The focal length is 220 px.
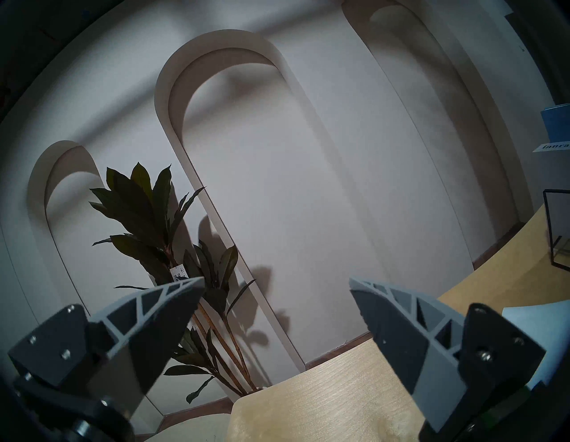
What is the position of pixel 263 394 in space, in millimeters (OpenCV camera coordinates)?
(-31, 340, 381)

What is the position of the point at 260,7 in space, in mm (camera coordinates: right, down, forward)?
(-117, -1319, 1126)

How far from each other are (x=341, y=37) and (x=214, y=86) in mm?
845

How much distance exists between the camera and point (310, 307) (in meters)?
1.410

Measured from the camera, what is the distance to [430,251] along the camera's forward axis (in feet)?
3.968

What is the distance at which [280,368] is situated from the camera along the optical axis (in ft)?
4.074

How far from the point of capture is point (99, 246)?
135.9cm

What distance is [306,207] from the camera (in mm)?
1374

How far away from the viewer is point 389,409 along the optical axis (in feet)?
0.779

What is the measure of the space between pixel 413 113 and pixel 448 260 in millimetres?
995

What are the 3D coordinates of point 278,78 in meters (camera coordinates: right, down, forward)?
(-0.005, -0.915, 1.329)

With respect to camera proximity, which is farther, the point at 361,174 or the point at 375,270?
the point at 375,270

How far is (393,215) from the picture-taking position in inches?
47.17

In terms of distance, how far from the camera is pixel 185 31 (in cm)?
113.0

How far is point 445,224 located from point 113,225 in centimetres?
213.2

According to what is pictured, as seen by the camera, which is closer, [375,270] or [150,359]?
[150,359]

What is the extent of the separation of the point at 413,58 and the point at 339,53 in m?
0.688

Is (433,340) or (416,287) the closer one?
(433,340)

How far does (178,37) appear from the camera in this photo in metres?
1.131

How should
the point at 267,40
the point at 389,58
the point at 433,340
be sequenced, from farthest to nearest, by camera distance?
the point at 389,58 > the point at 267,40 > the point at 433,340

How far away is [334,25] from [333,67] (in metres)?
0.309

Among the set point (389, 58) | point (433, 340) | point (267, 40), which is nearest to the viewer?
point (433, 340)

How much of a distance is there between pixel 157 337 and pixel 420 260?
1456 mm
